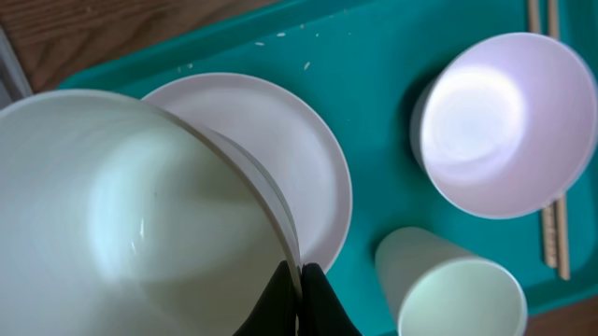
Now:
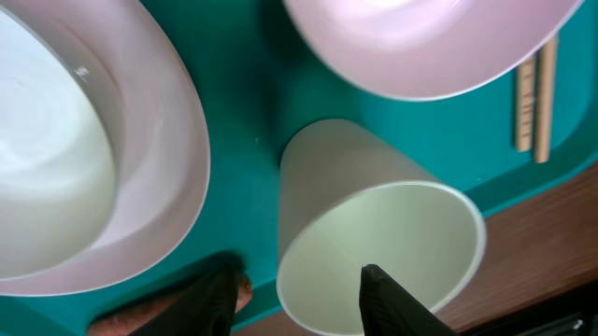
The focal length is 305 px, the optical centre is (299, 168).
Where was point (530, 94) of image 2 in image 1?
[552, 227]
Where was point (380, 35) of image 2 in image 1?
[458, 177]
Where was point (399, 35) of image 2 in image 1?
[469, 179]
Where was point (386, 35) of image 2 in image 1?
[461, 177]
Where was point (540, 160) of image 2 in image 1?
[563, 277]
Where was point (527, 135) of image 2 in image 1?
[553, 256]
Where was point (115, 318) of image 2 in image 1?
out of view
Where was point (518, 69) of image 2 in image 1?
[542, 209]
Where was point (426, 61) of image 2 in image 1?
[486, 196]
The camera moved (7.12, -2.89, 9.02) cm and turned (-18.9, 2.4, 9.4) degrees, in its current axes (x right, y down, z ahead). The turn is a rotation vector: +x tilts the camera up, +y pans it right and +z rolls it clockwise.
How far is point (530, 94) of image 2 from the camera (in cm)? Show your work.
Match in image 1: (552, 227)
Lens distortion: small
Without the rotation = (552, 227) rotated by (18.9, -2.4, -9.4) degrees = (532, 85)
Shift in y = 85 - 94 = -9 px, too small to triangulate
Depth by eye ≈ 17.4 cm
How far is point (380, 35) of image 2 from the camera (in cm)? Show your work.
Match in image 1: (458, 177)
Lens distortion: small
Without the rotation = (458, 177) rotated by (18.9, -2.4, -9.4) degrees = (442, 48)
Shift in x = 442 - 380 = 62 px
Pixels from centre = 442 - 299 = 143 px
Depth = (focal length * move right - pixels from centre * move ahead) / shift = (305 * 7.12 - 143 * 9.02) / 62 = (2171.6 - 1289.86) / 62 = 881.74 / 62 = 14.2 cm
